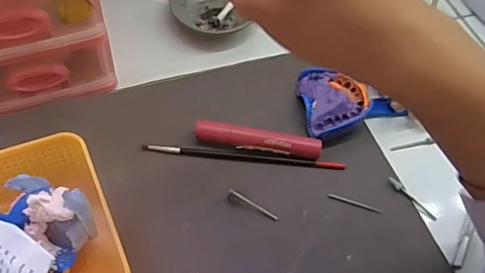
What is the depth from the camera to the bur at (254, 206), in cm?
37.5
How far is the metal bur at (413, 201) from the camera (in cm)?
38.2
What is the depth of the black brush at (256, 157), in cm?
39.7
